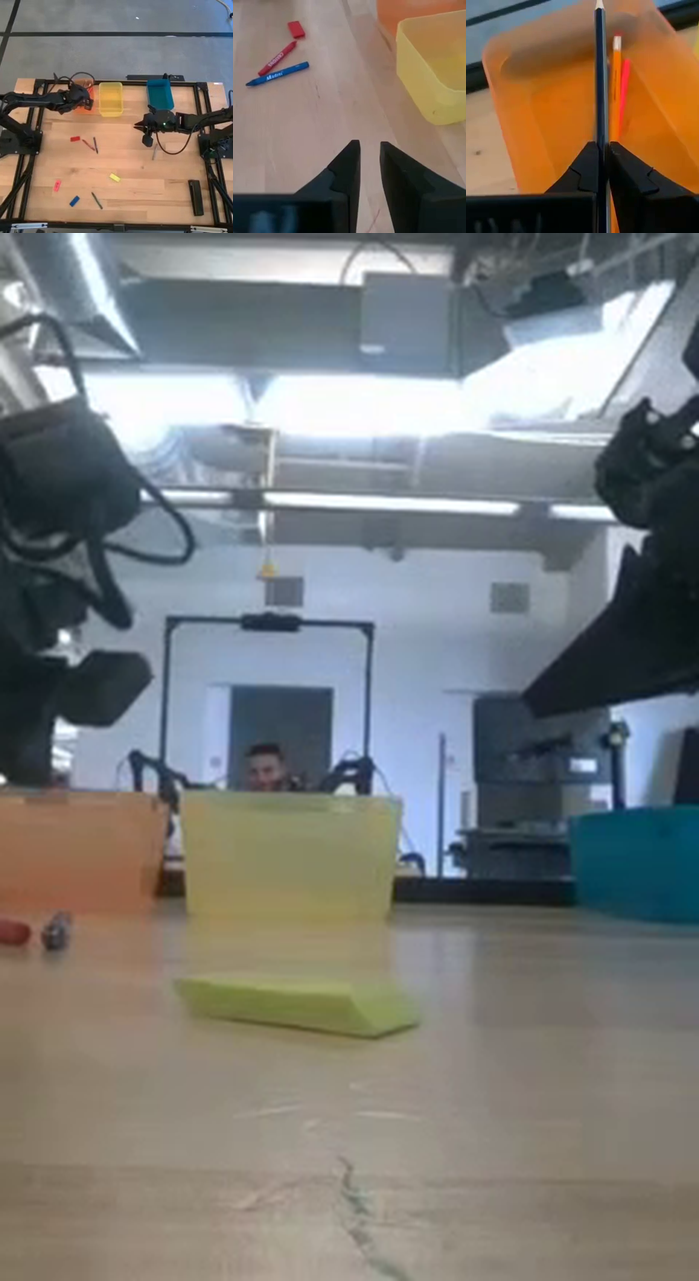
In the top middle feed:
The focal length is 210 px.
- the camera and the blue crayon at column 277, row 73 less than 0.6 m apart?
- Yes.
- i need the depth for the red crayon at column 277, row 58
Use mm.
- Approximately 309 mm.
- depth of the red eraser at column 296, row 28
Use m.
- Approximately 0.354 m.
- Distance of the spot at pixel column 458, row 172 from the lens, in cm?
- Approximately 20.4 cm.
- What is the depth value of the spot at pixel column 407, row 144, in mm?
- Approximately 224 mm.
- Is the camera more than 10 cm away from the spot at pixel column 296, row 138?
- Yes.
